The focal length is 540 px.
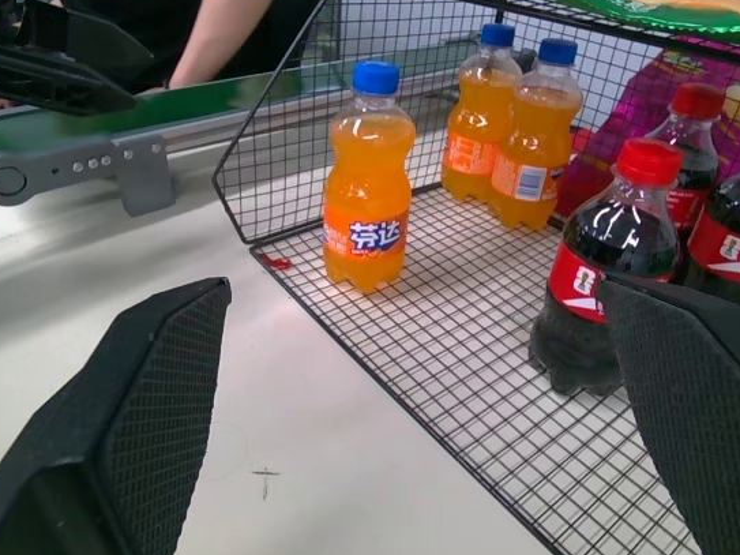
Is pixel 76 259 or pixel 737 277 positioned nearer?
pixel 737 277

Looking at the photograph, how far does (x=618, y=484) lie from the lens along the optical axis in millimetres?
283

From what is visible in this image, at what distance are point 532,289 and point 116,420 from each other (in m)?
0.39

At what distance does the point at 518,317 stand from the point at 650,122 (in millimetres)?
214

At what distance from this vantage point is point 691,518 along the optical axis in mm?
75

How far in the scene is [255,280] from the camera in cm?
40.5

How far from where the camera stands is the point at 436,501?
0.887 ft

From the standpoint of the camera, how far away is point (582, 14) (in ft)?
0.79

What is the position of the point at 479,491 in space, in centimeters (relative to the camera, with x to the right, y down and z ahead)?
(5.6, 10.9, 27.6)

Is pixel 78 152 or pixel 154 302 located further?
pixel 78 152

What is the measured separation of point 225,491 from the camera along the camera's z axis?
26.7 cm

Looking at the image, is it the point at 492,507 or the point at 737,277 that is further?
the point at 737,277

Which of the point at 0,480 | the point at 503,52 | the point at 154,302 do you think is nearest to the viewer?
the point at 0,480

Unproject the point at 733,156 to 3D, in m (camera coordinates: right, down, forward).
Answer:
(0.268, -0.089, 0.391)

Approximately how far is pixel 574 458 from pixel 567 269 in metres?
0.10

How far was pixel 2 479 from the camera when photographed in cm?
5.6

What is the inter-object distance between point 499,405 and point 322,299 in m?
0.14

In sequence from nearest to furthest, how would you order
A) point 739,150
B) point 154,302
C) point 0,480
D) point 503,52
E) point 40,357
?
point 0,480 < point 154,302 < point 40,357 < point 739,150 < point 503,52

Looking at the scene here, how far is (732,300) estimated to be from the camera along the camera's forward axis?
346 mm

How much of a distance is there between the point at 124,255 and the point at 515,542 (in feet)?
1.12

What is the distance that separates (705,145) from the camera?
1.155 feet

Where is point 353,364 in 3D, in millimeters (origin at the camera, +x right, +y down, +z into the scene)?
(-10, 55, 342)
